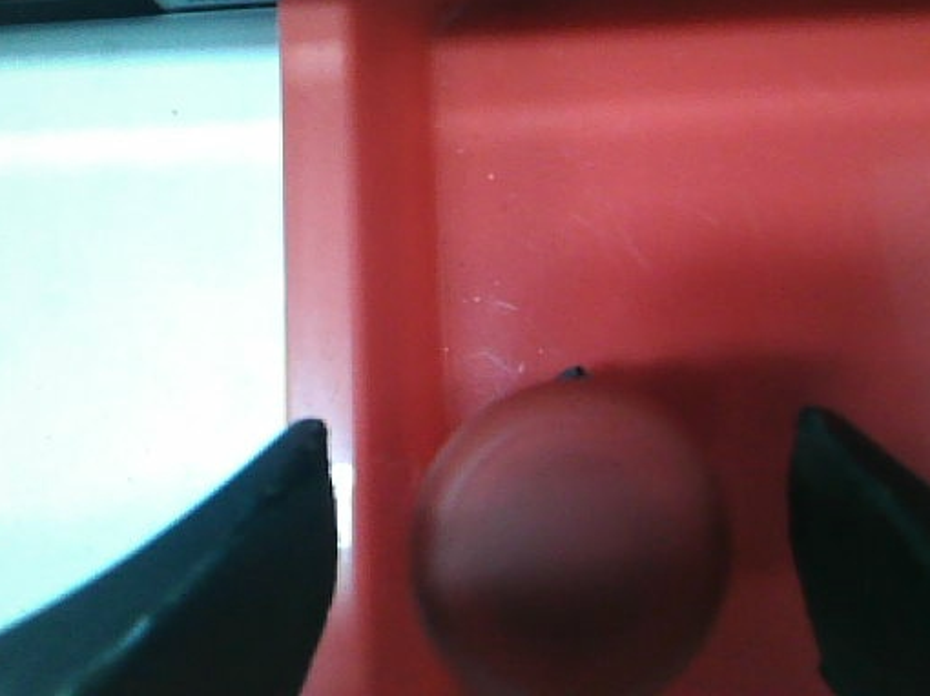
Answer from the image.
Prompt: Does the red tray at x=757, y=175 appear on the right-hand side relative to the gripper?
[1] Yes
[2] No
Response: [1]

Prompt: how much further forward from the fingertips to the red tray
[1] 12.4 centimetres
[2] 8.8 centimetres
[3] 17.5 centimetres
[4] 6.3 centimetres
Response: [2]

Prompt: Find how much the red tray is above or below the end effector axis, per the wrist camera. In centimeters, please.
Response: up by 1.5 centimetres

